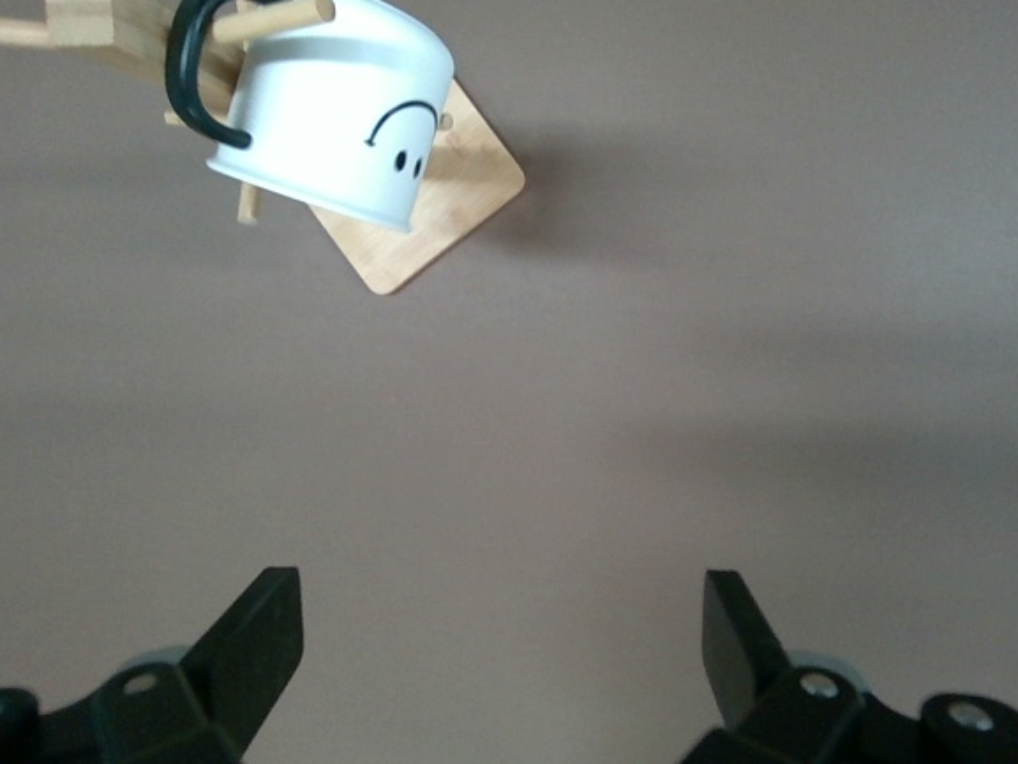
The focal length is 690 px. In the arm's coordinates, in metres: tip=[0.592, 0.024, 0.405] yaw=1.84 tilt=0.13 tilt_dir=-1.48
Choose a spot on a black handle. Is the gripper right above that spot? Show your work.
Black handle: pixel (193, 18)
Where the gripper would land: (595, 389)
Gap right in the image ≈ -0.126 m
Gap up in the image ≈ 0.179 m
Image right, in the arm's axes = (cos(yaw), sin(yaw)) = (cos(1.84), sin(1.84)) = (-0.266, 0.964)
Image up, in the arm's axes = (-sin(yaw), cos(yaw)) = (-0.964, -0.266)
Move = gap right × image right + gap up × image up = -0.126 × (-0.266, 0.964) + 0.179 × (-0.964, -0.266) = (-0.139, -0.169) m
New position = tip + move = (0.592, 0.024) + (-0.139, -0.169) = (0.453, -0.145) m
Distance to move = √((-0.139)² + (-0.169)²) = 0.219 m
Lined up (within 0.02 m)? 0.219 ≥ 0.02, so no
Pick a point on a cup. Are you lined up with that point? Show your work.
Cup: pixel (337, 103)
Where the gripper would land: (595, 389)
Gap right in the image ≈ -0.085 m
Gap up in the image ≈ 0.155 m
Image right, in the arm's axes = (cos(yaw), sin(yaw)) = (cos(1.84), sin(1.84)) = (-0.266, 0.964)
Image up, in the arm's axes = (-sin(yaw), cos(yaw)) = (-0.964, -0.266)
Move = gap right × image right + gap up × image up = -0.085 × (-0.266, 0.964) + 0.155 × (-0.964, -0.266) = (-0.127, -0.123) m
New position = tip + move = (0.592, 0.024) + (-0.127, -0.123) = (0.465, -0.099) m
Distance to move = √((-0.127)² + (-0.123)²) = 0.177 m
Lined up (within 0.02 m)? 0.177 ≥ 0.02, so no
